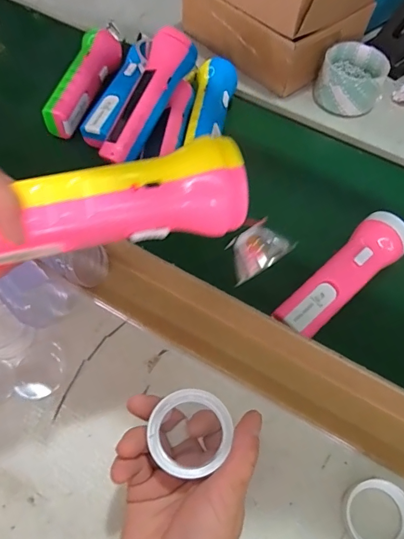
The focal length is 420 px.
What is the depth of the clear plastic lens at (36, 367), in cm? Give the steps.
Endpoints: (39, 344), (39, 400)
True size ≈ 5.1 cm
Size in the image = 400 − 344 = 56 px
Depth = focal length × true size / size in the image = 420 × 5.1 / 56 = 38.2 cm
